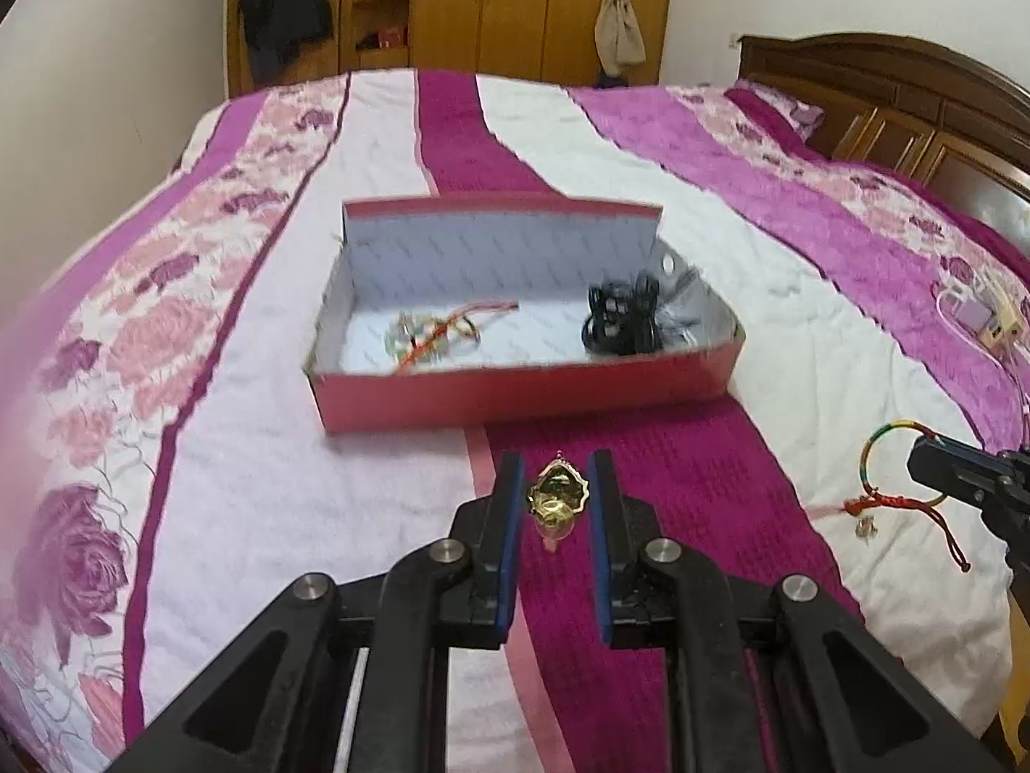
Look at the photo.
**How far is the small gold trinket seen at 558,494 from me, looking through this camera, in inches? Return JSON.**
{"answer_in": 4.6}

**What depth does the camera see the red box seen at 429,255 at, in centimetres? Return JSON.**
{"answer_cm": 35.0}

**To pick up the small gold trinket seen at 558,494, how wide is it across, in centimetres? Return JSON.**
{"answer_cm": 1.5}

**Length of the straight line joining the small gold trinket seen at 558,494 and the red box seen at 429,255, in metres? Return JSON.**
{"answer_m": 0.282}

